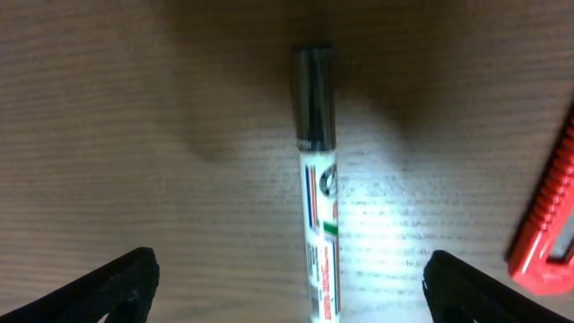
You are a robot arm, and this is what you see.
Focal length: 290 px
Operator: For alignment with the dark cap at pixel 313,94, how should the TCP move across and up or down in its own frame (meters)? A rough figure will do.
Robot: right by 0.01 meters, then up by 0.05 meters
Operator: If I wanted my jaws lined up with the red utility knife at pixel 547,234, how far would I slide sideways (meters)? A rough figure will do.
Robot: right by 0.10 meters
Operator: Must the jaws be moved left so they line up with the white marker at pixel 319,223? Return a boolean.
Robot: false
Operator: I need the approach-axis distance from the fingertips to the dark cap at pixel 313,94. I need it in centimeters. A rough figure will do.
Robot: about 3 centimeters
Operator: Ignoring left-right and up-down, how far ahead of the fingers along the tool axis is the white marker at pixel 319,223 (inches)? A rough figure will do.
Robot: about 1 inch
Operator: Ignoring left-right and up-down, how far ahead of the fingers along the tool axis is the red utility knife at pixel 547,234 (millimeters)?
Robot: about 19 millimeters
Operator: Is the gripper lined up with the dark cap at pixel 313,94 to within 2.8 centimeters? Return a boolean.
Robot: false
